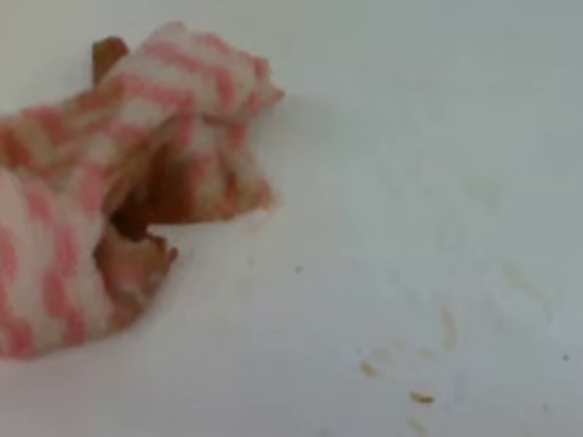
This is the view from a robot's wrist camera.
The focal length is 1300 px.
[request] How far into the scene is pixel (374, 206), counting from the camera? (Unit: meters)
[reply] Roughly 0.378m.
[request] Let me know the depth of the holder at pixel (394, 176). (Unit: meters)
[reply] I don't see the holder anywhere in the frame.
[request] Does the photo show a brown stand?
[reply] no
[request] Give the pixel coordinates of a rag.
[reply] (99, 189)
